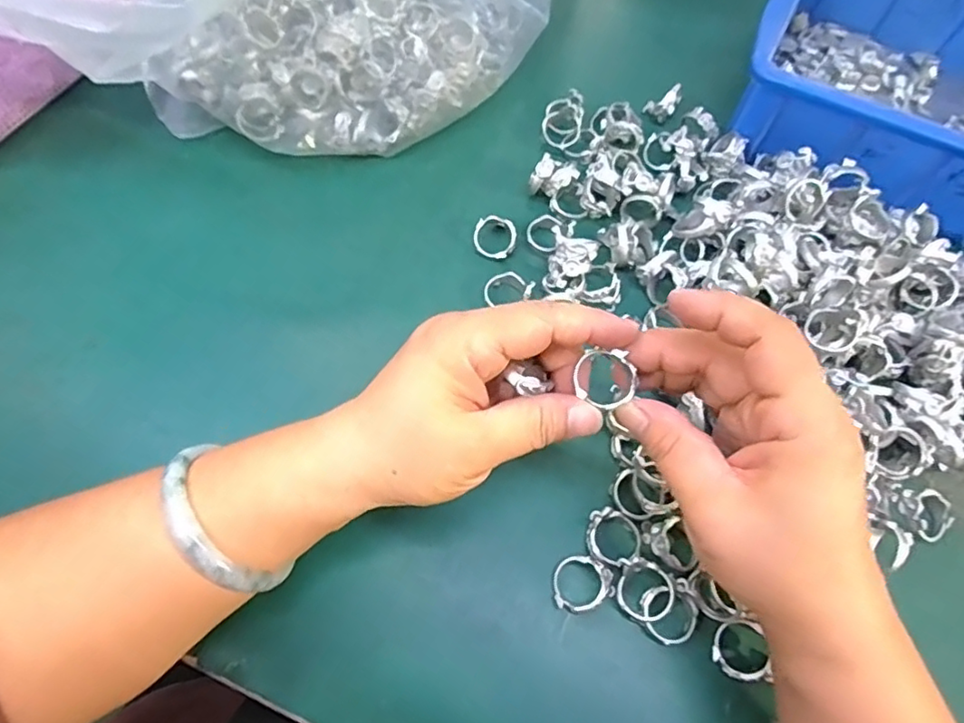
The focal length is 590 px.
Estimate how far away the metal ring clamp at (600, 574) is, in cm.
27.7
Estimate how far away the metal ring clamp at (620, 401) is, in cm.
24.2
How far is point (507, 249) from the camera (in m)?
0.351
